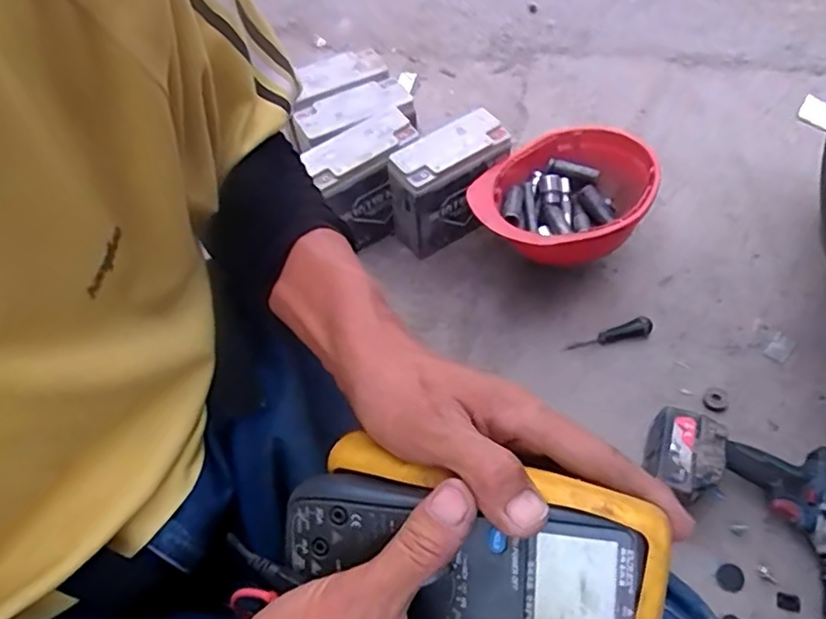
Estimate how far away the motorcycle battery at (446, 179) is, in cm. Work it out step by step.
Opposite edges: (393, 214), (511, 148)
True size ≈ 20.7 cm
Apparent size = √((511 − 393)² + (214 − 148)²) = 135 px
Focal length ≈ 610 px
Distance from the camera = focal length × true size ÷ apparent size = 610 × 20.7 ÷ 135 = 93.5 cm
